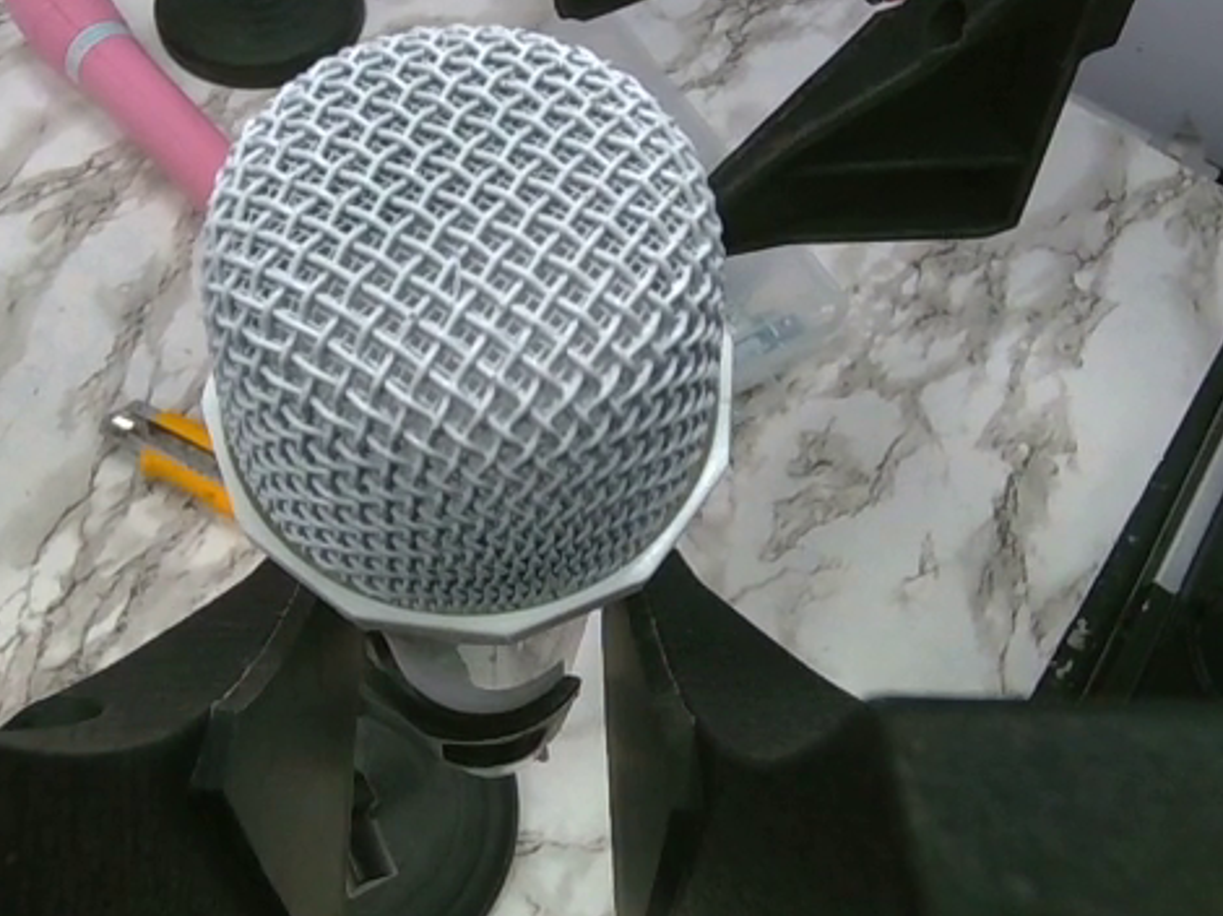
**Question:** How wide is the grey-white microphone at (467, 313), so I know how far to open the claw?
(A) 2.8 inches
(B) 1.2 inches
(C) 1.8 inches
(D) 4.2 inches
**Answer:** (C)

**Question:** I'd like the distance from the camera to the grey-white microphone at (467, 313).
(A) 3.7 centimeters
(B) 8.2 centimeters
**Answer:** (B)

